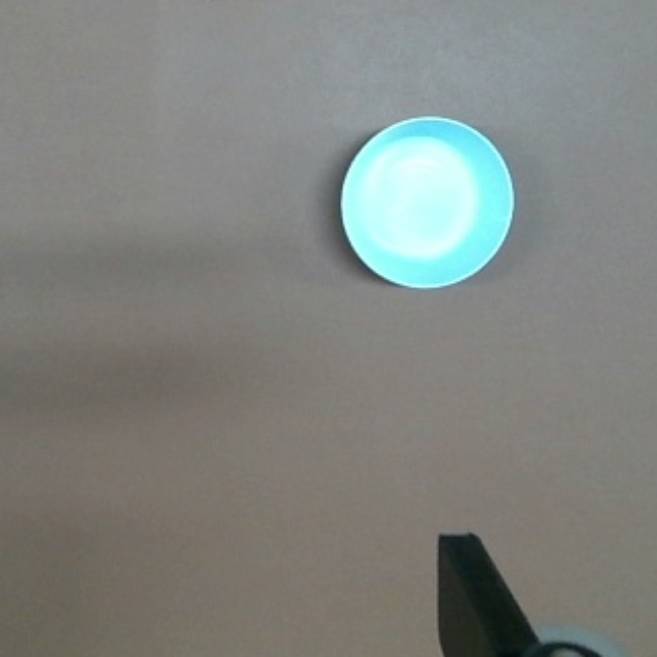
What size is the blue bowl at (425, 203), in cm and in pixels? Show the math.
Physical span: about 12.4 cm
Opposite edges: (339, 203), (515, 203)
Apparent span = 515 - 339 = 176 px
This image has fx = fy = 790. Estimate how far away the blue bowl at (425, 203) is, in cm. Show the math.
Distance = focal length * physical span / apparent span = 790 * 12.4 / 176 = 55.7 cm
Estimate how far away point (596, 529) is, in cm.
63.0
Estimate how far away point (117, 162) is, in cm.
59.7
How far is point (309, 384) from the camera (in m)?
0.619
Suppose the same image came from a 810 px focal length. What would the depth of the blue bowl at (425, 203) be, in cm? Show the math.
Distance = focal length * physical span / apparent span = 810 * 12.4 / 176 = 57.1 cm
